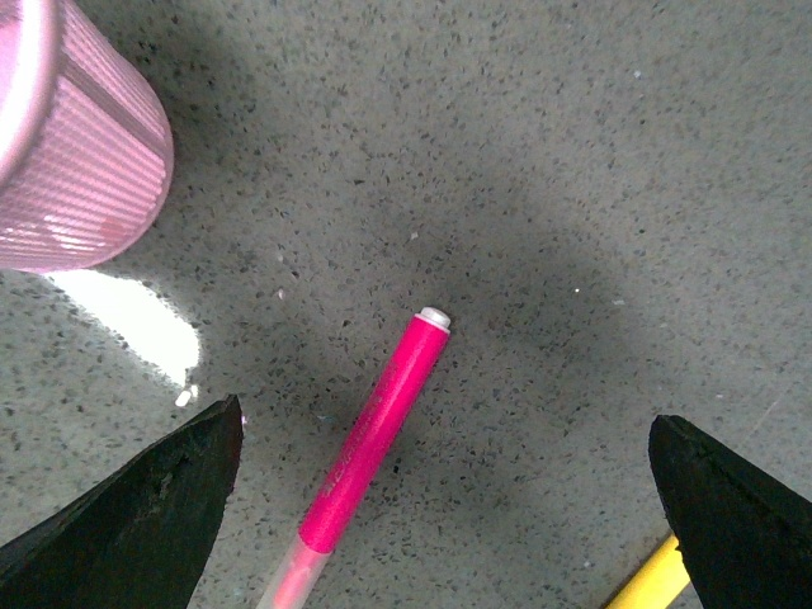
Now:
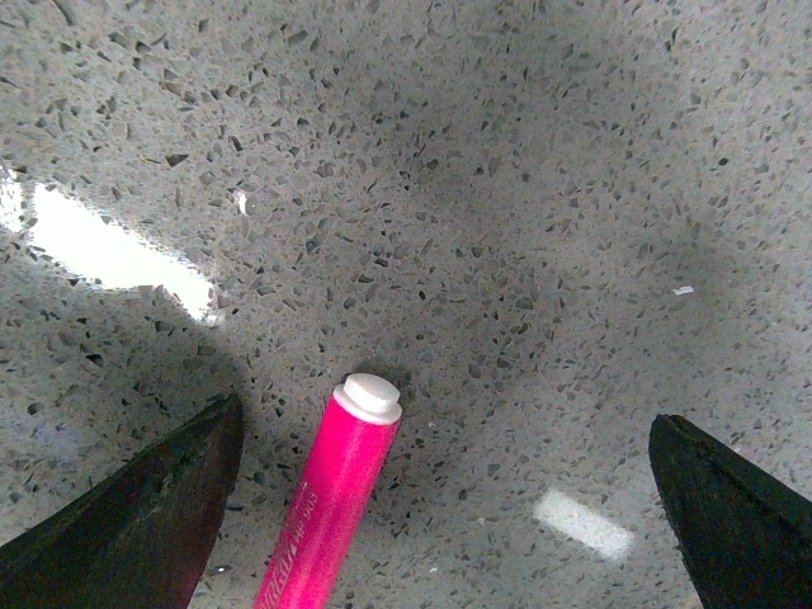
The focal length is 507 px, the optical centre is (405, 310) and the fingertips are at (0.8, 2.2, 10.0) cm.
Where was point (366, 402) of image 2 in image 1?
[434, 317]
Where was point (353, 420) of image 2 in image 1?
[426, 325]
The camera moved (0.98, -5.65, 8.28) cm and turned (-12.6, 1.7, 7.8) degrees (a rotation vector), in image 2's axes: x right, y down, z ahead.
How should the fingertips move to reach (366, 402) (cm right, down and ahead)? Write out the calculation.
Same point in image 1: (434, 317)
Lens distortion: small
Corrected for the turn = (434, 317) rotated by (12.6, -1.7, -7.8) degrees = (412, 201)
Parallax in y = 201 − 402 = -201 px
Pixels from centre = 201 − 310 = -109 px
Depth = (focal length × move down − pixels from centre × move ahead) ÷ parallax = (507 × (-5.65) − (-109) × 8.28) ÷ (-201) = (-2864.55 − (-902.52)) ÷ (-201) = -1962.03 ÷ (-201) = 9.8 cm
Right of the camera = (x − centre x) × depth ÷ focal length = (366 − 405) × 9.8 ÷ 507 = -0.8 cm
Down from the camera = (y − centre y) × depth ÷ focal length = (402 − 310) × 9.8 ÷ 507 = 1.8 cm
Offset = (right, down, depth) − fingertips = (-0.8, 1.8, 9.8) − (0.8, 2.2, 10.0) = (-1.6, -0.4, -0.2) cm
Between the fingers? yes
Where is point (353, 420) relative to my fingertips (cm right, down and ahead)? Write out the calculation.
Same point in image 1: (426, 325)
Lens distortion: small
Corrected for the turn = (426, 325) rotated by (12.6, -1.7, -7.8) degrees = (405, 211)
Parallax in y = 211 − 420 = -209 px
Pixels from centre = 211 − 310 = -99 px
Depth = (focal length × move down − pixels from centre × move ahead) ÷ parallax = (507 × (-5.65) − (-99) × 8.28) ÷ (-209) = (-2864.55 − (-819.72)) ÷ (-209) = -2044.83 ÷ (-209) = 9.8 cm
Right of the camera = (x − centre x) × depth ÷ focal length = (353 − 405) × 9.8 ÷ 507 = -1.0 cm
Down from the camera = (y − centre y) × depth ÷ focal length = (420 − 310) × 9.8 ÷ 507 = 2.1 cm
Offset = (right, down, depth) − fingertips = (-1.0, 2.1, 9.8) − (0.8, 2.2, 10.0) = (-1.8, -0.1, -0.2) cm
Between the fingers? yes
